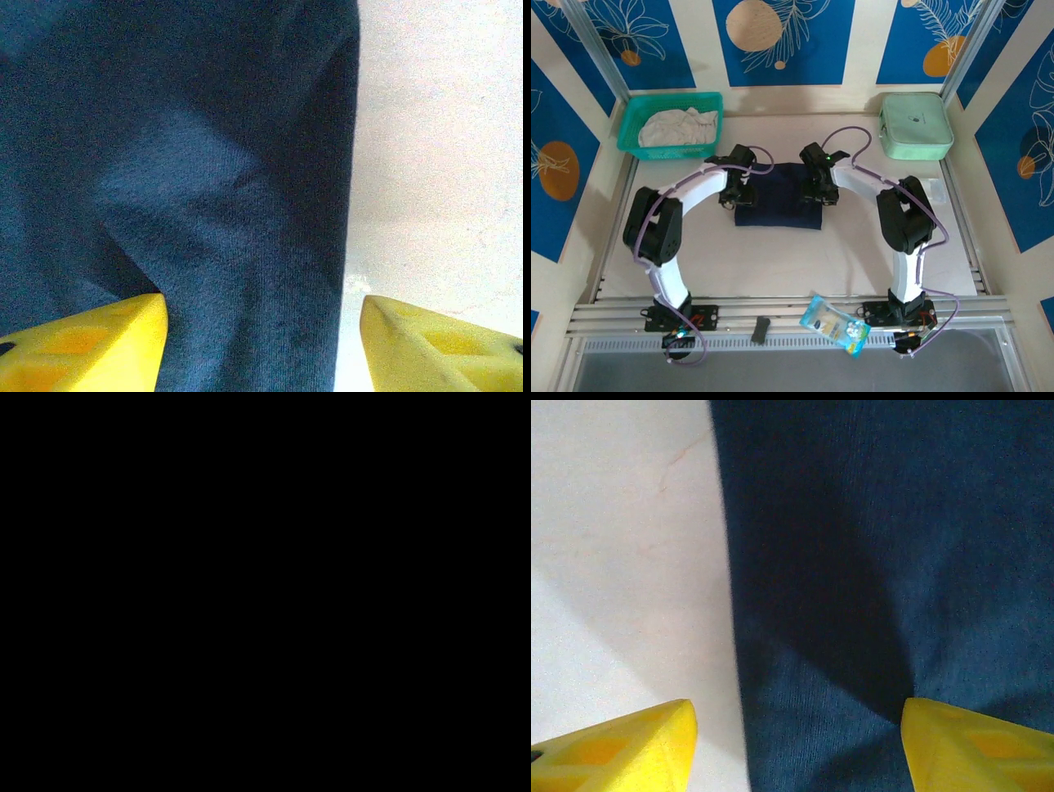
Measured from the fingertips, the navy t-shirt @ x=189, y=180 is 2 inches away.
